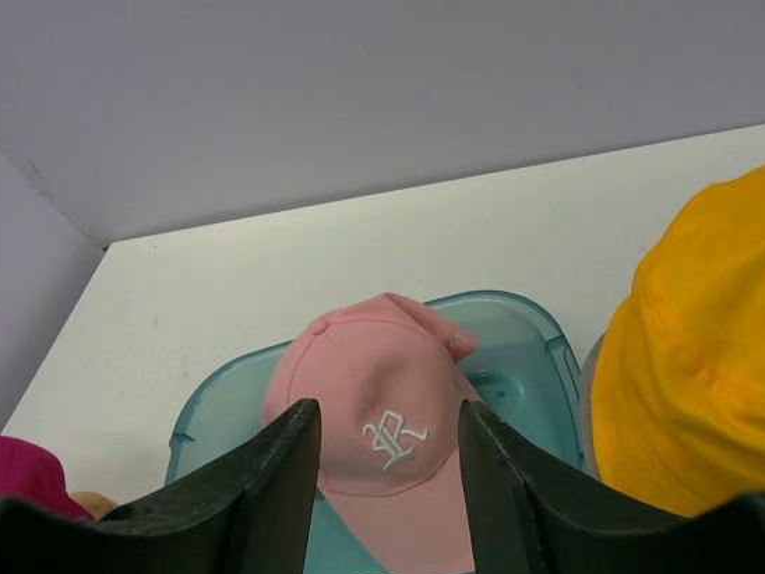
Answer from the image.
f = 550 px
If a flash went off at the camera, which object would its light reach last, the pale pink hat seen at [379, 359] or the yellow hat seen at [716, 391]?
The pale pink hat
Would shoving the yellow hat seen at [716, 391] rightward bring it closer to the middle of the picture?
No
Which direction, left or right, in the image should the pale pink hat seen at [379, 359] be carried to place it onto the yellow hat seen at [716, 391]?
Right
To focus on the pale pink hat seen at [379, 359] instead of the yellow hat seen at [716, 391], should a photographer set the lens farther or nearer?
Farther
